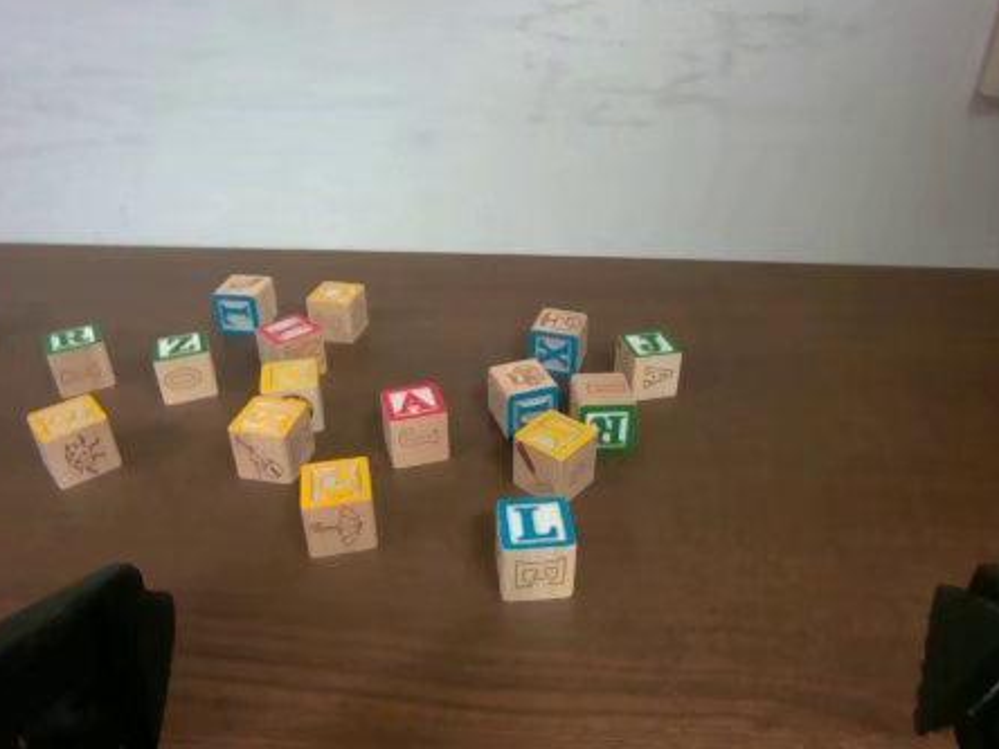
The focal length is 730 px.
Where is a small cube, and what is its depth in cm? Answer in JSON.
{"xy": [73, 432], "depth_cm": 35.6}
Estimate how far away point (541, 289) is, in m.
0.573
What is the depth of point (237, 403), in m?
0.429
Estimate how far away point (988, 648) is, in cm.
7.9
